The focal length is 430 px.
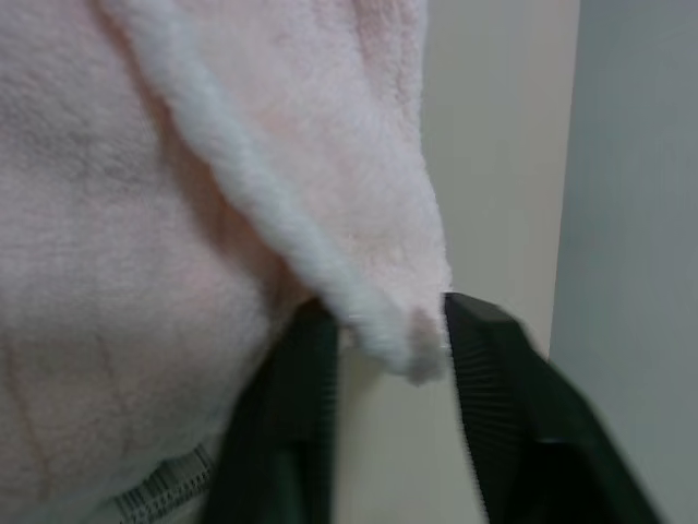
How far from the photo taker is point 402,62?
0.11 m

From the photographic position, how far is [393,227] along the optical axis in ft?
0.35

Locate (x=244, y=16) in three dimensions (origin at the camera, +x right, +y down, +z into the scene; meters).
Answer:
(-0.018, -0.046, 0.080)

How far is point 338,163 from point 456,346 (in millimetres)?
47

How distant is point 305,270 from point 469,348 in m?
0.03

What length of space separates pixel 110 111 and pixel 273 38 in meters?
0.04

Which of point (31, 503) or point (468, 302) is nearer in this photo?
point (31, 503)

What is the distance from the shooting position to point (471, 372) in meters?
0.08

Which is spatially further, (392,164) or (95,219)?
(392,164)

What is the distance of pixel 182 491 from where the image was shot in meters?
0.09

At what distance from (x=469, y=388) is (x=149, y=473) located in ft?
0.20

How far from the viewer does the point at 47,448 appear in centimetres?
6.1

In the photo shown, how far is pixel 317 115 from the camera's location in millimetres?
95

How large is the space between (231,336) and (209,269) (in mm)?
13

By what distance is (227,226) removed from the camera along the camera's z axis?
7.7 cm

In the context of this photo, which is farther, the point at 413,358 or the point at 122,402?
the point at 413,358

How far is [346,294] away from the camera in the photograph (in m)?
0.08

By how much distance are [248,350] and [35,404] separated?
3.2 centimetres

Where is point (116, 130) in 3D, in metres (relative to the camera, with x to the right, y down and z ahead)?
(-0.033, -0.019, 0.063)

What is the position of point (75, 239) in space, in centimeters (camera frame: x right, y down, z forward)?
(-3.9, -0.3, 6.2)

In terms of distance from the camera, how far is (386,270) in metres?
0.10
